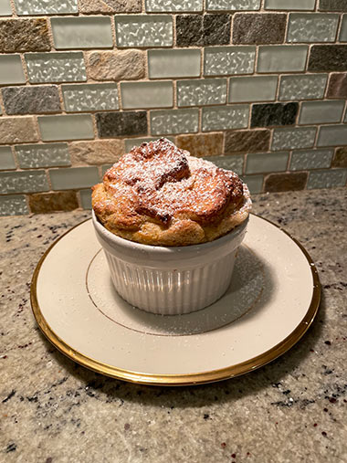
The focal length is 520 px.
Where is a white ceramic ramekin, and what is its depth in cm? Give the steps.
Location: (171, 271)
Edge pixels: (110, 269), (231, 273)
Size in the image = √((231 − 110)² + (273 − 269)²) = 121 px
Real size ≈ 7.5 cm
Distance = focal length × real size / size in the image = 520 × 7.5 / 121 = 32.2 cm
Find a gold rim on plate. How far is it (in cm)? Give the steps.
Location: (186, 376)
Edge pixels: (52, 341), (307, 330)
Size in the image = √((307 − 52)² + (341 − 330)²) = 255 px
Real size ≈ 14.1 cm
Distance = focal length × real size / size in the image = 520 × 14.1 / 255 = 28.8 cm
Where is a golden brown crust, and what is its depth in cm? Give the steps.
Location: (169, 197)
Edge pixels: (94, 192), (249, 203)
Size in the image = √((249 − 94)² + (203 − 192)²) = 155 px
Real size ≈ 9.5 cm
Distance = focal length × real size / size in the image = 520 × 9.5 / 155 = 31.9 cm
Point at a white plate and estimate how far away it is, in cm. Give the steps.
Location: (179, 338)
Edge pixels: (36, 316), (316, 308)
Size in the image = √((316 − 36)² + (316 − 308)²) = 280 px
Real size ≈ 17.5 cm
Distance = focal length × real size / size in the image = 520 × 17.5 / 280 = 32.5 cm
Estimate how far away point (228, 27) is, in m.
0.425
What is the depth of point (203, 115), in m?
0.463
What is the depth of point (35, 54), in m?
0.409
